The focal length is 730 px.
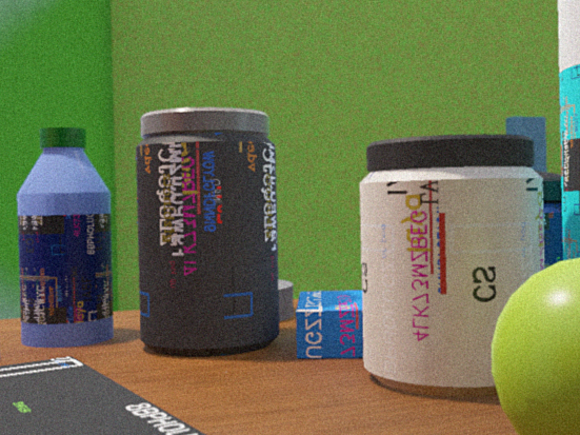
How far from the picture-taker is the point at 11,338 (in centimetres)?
50.4

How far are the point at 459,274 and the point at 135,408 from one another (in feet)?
0.49

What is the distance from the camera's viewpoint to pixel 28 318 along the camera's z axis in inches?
18.60

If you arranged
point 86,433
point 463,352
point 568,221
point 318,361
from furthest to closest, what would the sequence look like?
point 318,361, point 568,221, point 463,352, point 86,433

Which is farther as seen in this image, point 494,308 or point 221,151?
point 221,151

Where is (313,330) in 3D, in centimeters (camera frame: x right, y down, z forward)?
(1.3, 6.4, 41.5)

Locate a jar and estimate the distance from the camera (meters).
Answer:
[445,255], 0.324 meters

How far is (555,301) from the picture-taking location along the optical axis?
0.714ft

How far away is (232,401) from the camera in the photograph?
331 mm

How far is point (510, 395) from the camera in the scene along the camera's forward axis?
0.742 ft

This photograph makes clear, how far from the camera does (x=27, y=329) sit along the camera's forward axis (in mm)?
474

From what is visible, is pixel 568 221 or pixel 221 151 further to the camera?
pixel 221 151

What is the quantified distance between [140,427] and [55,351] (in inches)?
9.15

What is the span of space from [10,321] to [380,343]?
0.35 metres

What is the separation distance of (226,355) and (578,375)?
0.26 m

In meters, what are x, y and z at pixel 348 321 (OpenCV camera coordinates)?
(0.033, 0.059, 0.414)

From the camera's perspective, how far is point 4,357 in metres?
0.44

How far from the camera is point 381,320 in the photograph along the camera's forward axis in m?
0.34

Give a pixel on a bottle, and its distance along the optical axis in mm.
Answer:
(64,246), 467 mm
